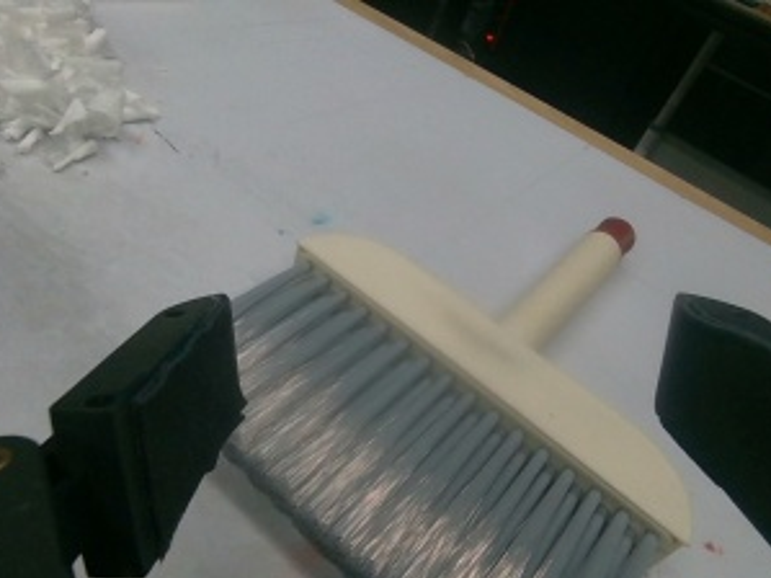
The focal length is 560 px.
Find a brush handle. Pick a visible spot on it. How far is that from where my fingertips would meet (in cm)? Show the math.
Where the fingertips would meet: at (448, 342), depth ≈ 11.2 cm
Brush handle: at (540, 316), depth ≈ 23.9 cm
Ahead = object depth - fingertip depth = 23.9 - 11.2 = 12.7 cm
Right of the fingertips ≈ 4.9 cm
Down from the fingertips ≈ -0.4 cm
Straight-line distance = √(ahead² + right² + down²) = √(12.7² + 4.9² + (-0.4)²) = 13.6 cm
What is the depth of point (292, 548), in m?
0.150
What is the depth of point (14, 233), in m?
0.198
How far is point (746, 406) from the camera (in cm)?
7.8
